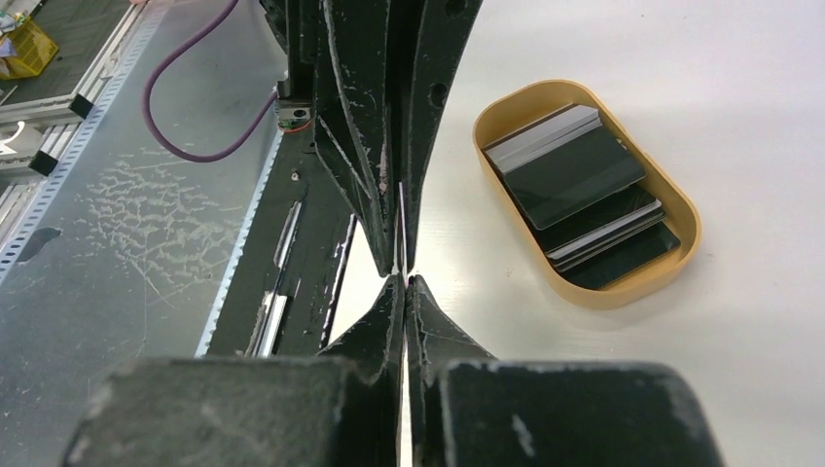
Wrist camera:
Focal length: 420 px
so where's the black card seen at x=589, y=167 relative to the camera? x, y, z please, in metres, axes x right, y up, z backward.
(0.130, 0.049, -0.306)

